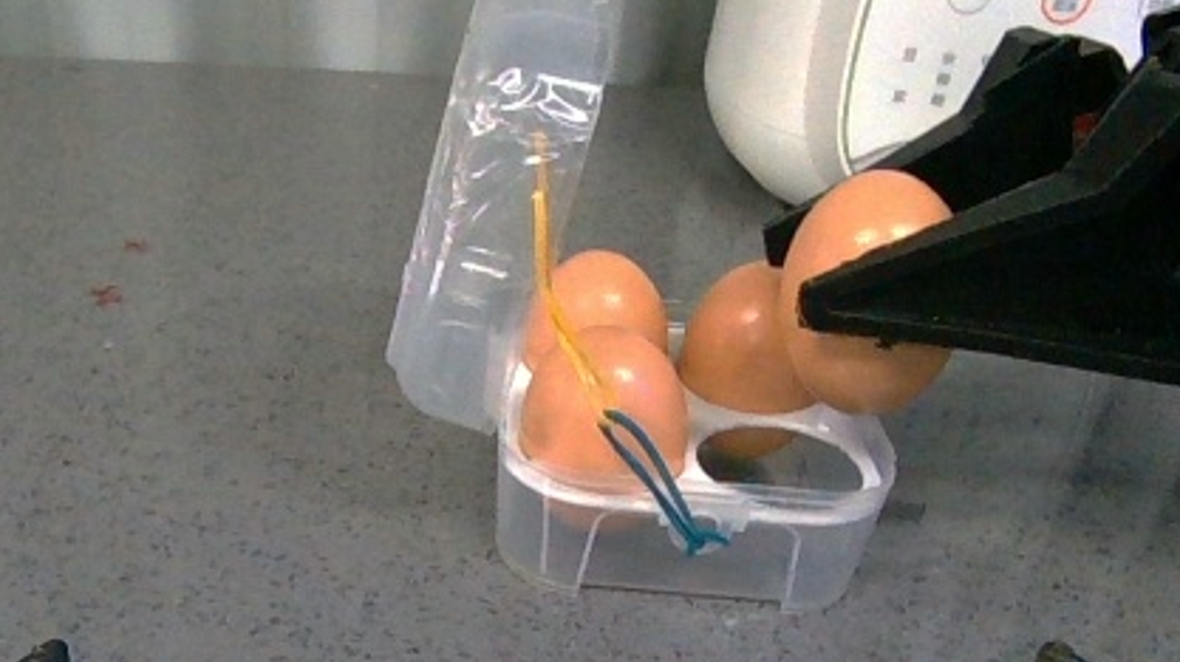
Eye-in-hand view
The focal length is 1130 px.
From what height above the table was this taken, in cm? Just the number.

18.1

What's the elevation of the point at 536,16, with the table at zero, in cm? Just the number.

13.9

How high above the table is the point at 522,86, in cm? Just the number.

12.6

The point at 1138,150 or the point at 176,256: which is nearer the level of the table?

point at 176,256

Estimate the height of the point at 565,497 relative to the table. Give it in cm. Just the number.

3.3

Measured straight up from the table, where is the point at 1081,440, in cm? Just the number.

0.0

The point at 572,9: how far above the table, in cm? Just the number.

13.9

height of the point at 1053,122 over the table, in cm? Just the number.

11.5

